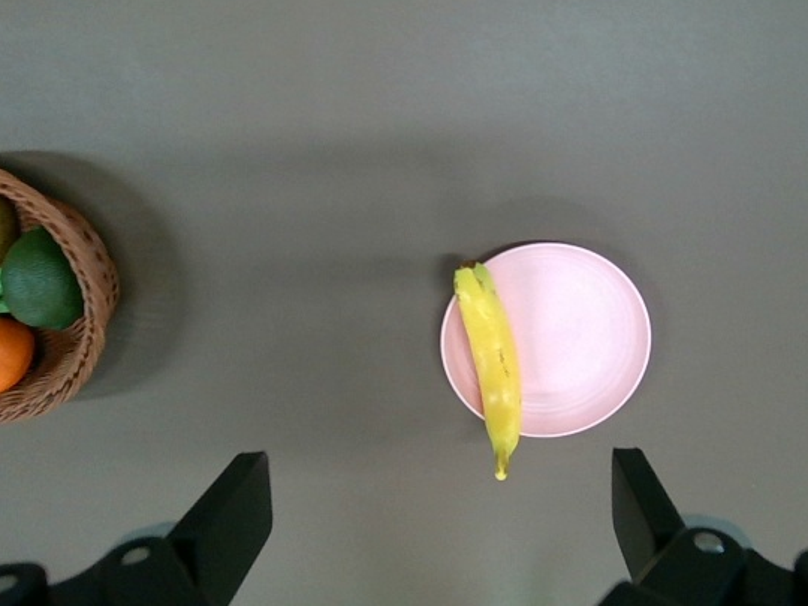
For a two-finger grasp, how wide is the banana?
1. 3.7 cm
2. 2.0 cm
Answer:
1. 3.7 cm
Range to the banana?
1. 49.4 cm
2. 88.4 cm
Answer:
1. 49.4 cm
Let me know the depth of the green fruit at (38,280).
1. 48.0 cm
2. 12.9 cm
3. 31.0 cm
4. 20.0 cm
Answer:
1. 48.0 cm
